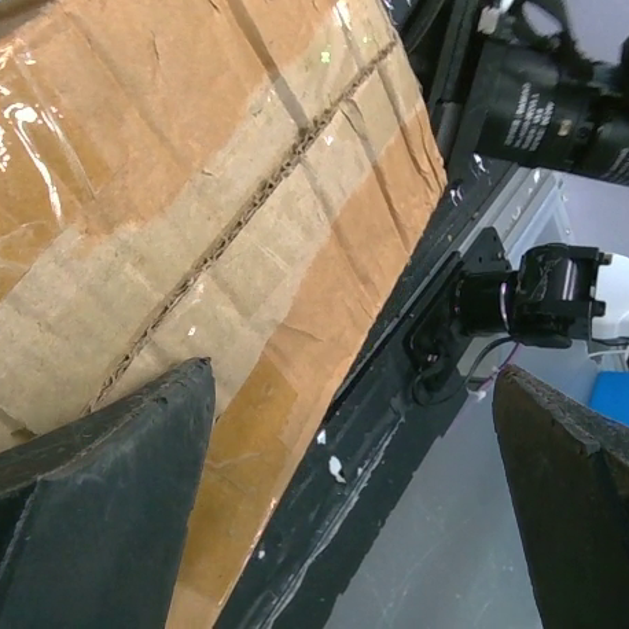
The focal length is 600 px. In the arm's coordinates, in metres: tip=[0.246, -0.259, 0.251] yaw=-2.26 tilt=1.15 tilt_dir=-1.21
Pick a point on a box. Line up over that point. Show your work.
Box: at (124, 192)
Spot straight below the gripper: (275, 369)
Gap right in the picture ≈ -0.049 m
Gap up in the picture ≈ 0.041 m
Picture right, in the arm's axes = (cos(yaw), sin(yaw)) = (cos(-2.26), sin(-2.26)) = (-0.636, -0.772)
Picture up, in the arm's axes = (-sin(yaw), cos(yaw)) = (0.772, -0.636)
Move = gap right × picture right + gap up × picture up = -0.049 × (-0.636, -0.772) + 0.041 × (0.772, -0.636) = (0.063, 0.012) m
Target = tip + move = (0.246, -0.259) + (0.063, 0.012) = (0.309, -0.247) m
Distance to move = √(0.063² + 0.012²) = 0.064 m
Lined up before the move (within 0.02 m)? 0.064 ≥ 0.02, so no
